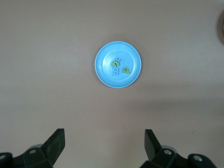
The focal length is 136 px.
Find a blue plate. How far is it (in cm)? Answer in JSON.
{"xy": [105, 75], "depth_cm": 60.6}
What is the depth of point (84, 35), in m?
0.594
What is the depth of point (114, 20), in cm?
58.4
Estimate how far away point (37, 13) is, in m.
0.588
